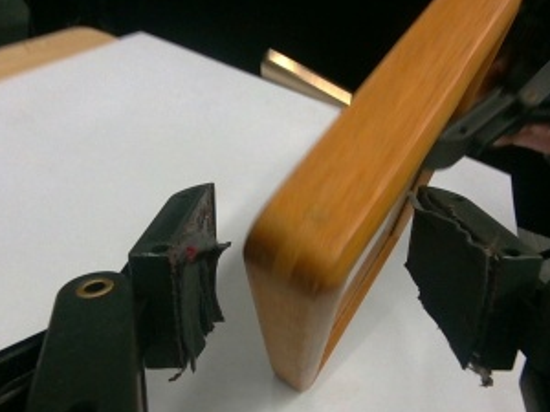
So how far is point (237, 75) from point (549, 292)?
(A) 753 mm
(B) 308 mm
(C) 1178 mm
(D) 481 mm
D

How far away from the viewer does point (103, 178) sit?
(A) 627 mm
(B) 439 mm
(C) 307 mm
C

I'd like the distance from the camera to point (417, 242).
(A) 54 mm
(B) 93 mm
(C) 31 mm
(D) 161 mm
B

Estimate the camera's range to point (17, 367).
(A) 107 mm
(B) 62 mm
B

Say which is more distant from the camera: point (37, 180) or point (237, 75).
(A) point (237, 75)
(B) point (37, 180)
A

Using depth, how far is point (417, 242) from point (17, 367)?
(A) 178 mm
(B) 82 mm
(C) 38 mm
B

